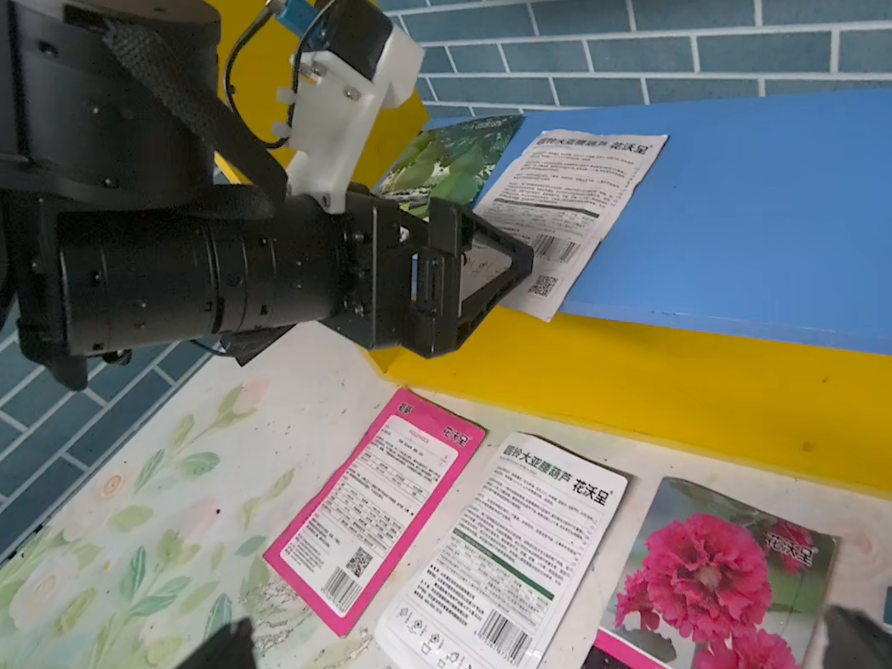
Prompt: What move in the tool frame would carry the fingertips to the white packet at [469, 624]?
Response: It's 4.0 centimeters to the left, 25.9 centimeters down and 19.4 centimeters forward in the gripper's frame.

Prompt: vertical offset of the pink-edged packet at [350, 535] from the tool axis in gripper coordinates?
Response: Go 26.8 centimeters down.

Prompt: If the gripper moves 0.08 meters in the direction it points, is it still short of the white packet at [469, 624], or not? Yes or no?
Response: Yes

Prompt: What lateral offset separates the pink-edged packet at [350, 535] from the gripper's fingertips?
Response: 14.3 centimeters to the left or so.

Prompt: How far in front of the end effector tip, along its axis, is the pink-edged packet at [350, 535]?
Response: Around 27.4 centimeters to go.

